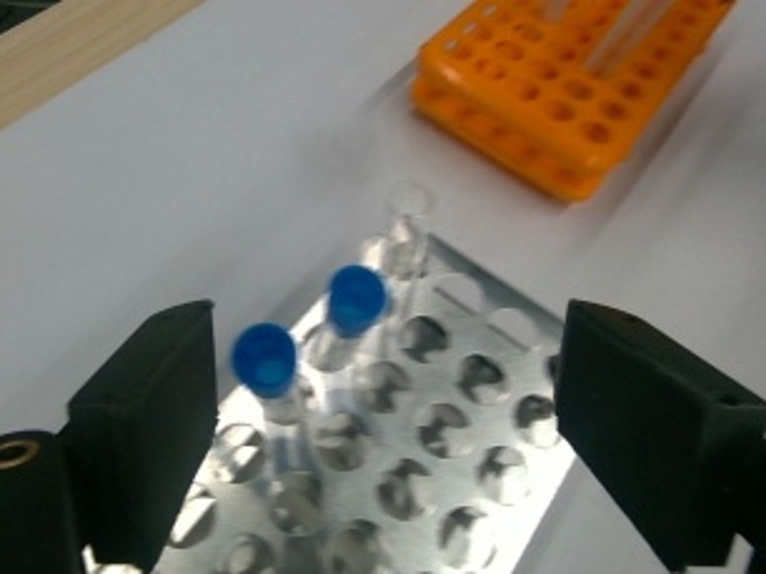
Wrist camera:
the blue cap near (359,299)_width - 15 mm
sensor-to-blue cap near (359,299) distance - 142 mm
